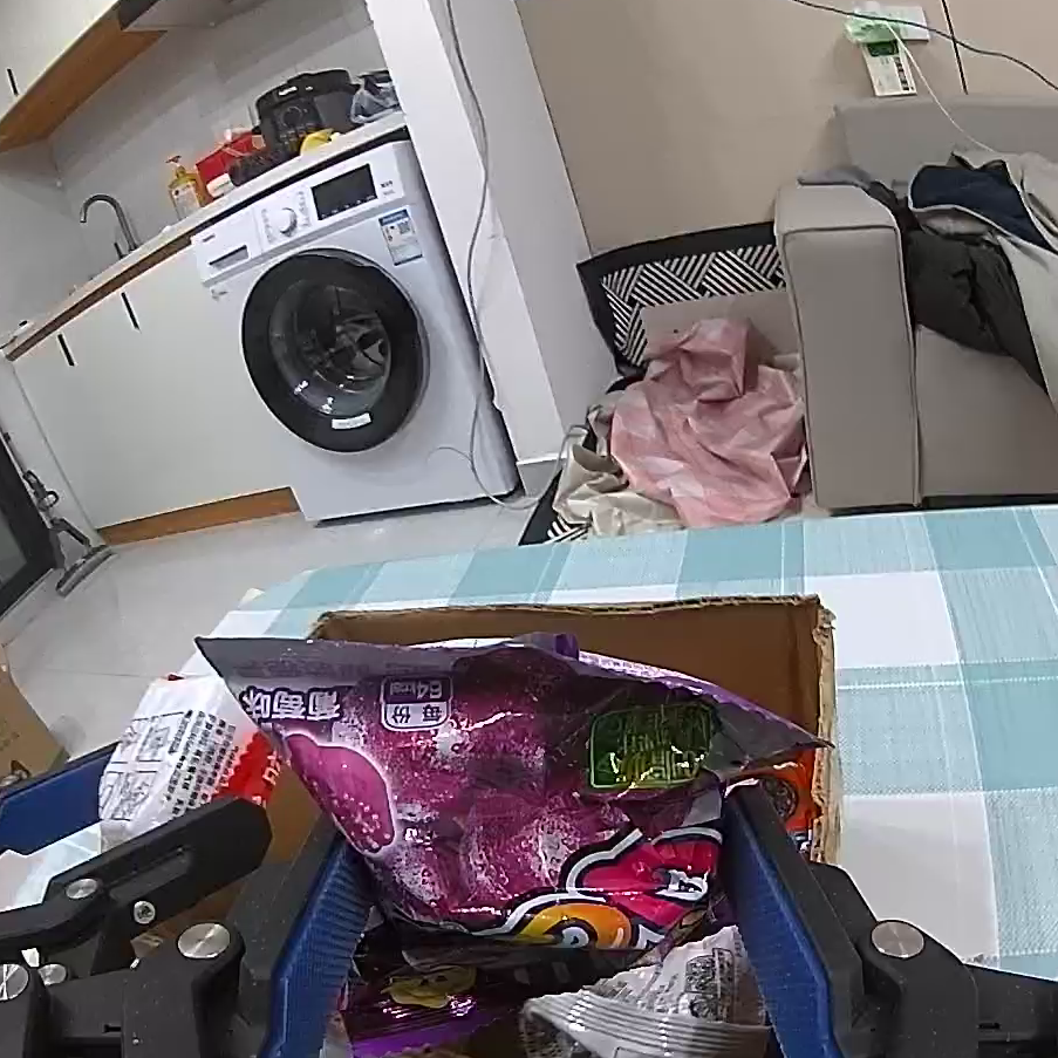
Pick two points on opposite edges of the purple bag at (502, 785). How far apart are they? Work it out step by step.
True size ≈ 4.6 cm
Edge pixels: (489, 936), (516, 640)
Size in pixels = √((516 − 489)² + (936 − 640)²) = 297 px
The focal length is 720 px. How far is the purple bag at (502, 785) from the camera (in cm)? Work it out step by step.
Depth = focal length × true size ÷ size in pixels = 720 × 4.6 ÷ 297 = 11.2 cm
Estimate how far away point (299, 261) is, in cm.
153.9
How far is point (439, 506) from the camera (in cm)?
200.8
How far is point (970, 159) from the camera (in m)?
1.384
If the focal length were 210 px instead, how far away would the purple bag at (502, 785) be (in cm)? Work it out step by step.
Depth = focal length × true size ÷ size in pixels = 210 × 4.6 ÷ 297 = 3.3 cm
